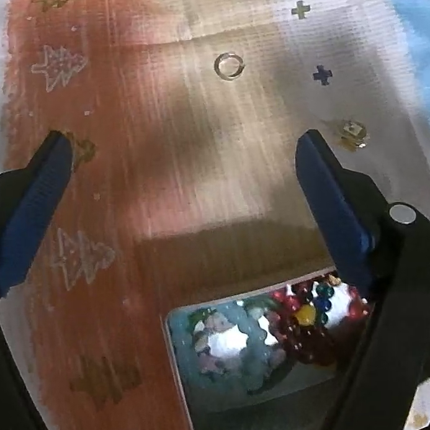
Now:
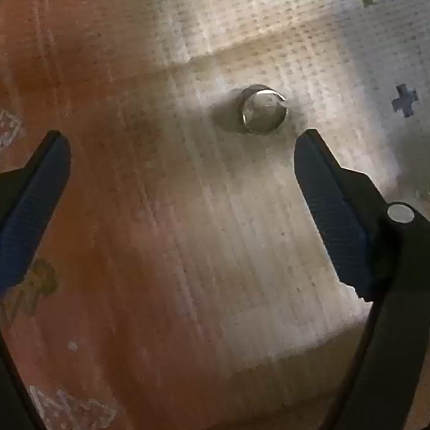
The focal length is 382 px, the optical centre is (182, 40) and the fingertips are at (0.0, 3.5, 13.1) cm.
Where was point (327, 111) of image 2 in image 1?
[268, 72]
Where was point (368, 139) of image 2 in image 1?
[295, 92]
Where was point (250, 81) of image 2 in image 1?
[225, 51]
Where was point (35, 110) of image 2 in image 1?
[97, 55]
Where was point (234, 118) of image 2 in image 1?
[213, 69]
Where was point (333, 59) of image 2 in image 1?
[275, 44]
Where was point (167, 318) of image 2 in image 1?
[161, 181]
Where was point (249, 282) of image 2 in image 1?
[215, 164]
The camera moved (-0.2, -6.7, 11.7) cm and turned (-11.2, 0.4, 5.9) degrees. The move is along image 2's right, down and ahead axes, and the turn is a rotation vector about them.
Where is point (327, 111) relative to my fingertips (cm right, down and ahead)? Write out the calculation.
Match in image 1: (268, 72)
Lens distortion: large, but it has little effect on this depth
Without the rotation = (268, 72) rotated by (11.2, -0.4, -5.9) degrees = (265, -12)
Parallax in y = -12 - 111 = -123 px
Pixels from centre = -12 - 40 = -52 px
Depth = (focal length × move down - pixels from centre × move ahead) / parallax = (382 × (-6.7) - (-52) × 11.7) / (-123) = (-2559.4 - (-608.4)) / (-123) = -1951 / (-123) = 15.9 cm
Right of the camera ≈ 6.4 cm
Down from the camera ≈ 3.1 cm
From the fingertips = (right, down, depth) - fingertips = (6.4, 3.1, 15.9) - (0.0, 3.5, 13.1) = (6.4, -0.4, 2.8) cm
If I closed now, would that point be between the fingertips? no
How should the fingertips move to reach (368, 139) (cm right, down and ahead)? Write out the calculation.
Match in image 1: (295, 92)
Lens distortion: too large to triangulate
Depth ≈ 14.8 cm
Right of the camera ≈ 8.0 cm
Down from the camera ≈ 4.3 cm
From the fingertips = (right, down, depth) - fingertips = (8.0, 4.3, 14.8) - (0.0, 3.5, 13.1) = (8.0, 0.8, 1.7) cm
If I closed now, would that point be between the fingertips? no
